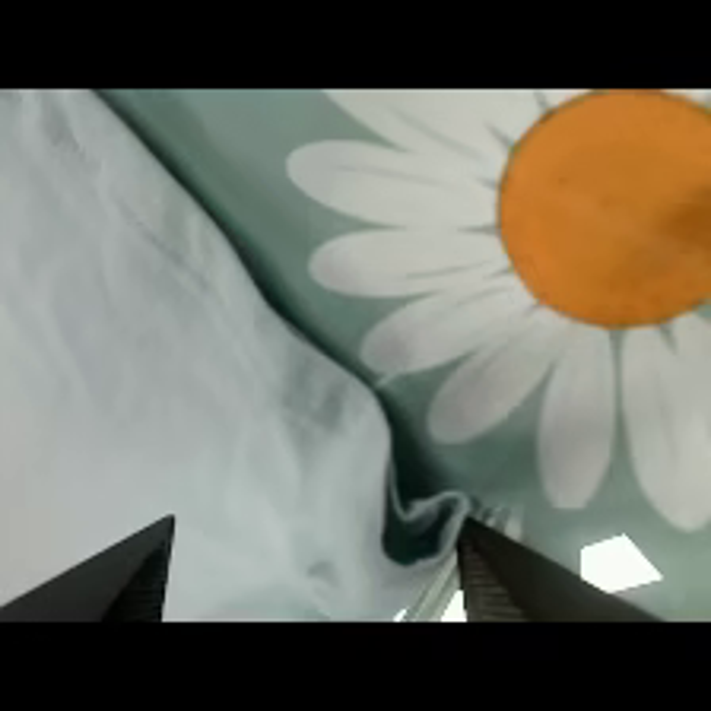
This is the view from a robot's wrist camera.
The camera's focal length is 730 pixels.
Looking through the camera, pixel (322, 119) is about 6 inches away.
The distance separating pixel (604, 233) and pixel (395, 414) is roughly 3 inches.
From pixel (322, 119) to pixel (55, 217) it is 4 inches.
